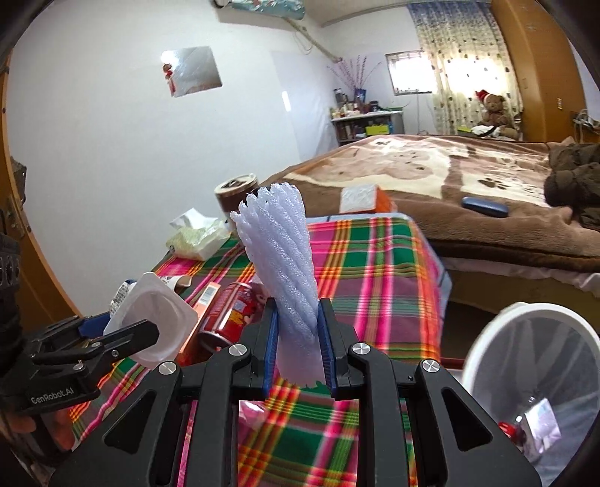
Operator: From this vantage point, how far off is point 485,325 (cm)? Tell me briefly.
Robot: Looks like 42.9 cm.
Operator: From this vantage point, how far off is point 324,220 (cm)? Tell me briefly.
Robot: Looks like 48.1 cm.
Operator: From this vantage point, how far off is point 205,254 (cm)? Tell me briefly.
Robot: Looks like 46.5 cm.
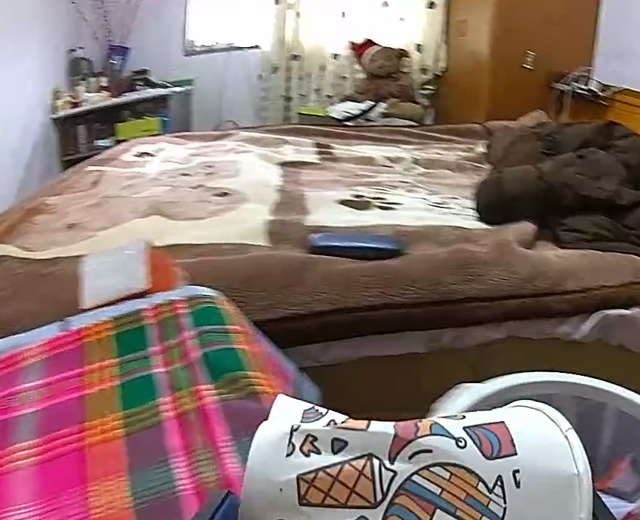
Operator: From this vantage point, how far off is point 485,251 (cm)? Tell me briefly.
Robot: Looks like 64.9 cm.
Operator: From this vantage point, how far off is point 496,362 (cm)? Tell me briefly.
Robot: Looks like 61.3 cm.
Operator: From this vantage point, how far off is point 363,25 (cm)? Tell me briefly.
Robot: Looks like 239.4 cm.
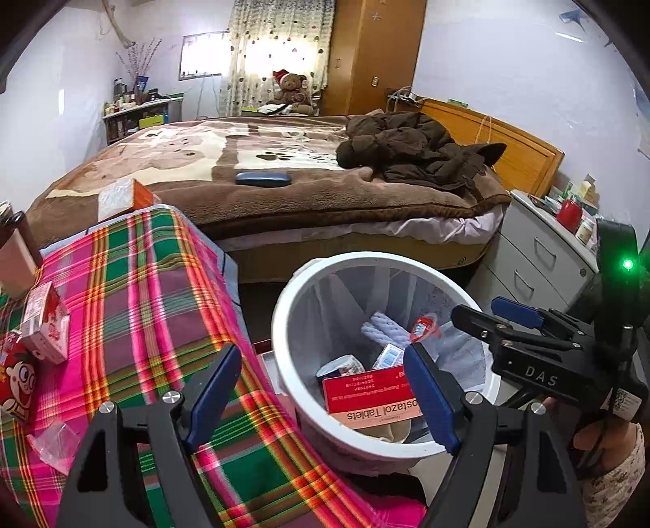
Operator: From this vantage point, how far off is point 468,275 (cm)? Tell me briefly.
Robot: Looks like 86.1 cm.
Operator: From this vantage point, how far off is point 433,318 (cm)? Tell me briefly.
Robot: Looks like 31.8 cm.
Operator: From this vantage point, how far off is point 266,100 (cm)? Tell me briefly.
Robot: Looks like 195.9 cm.
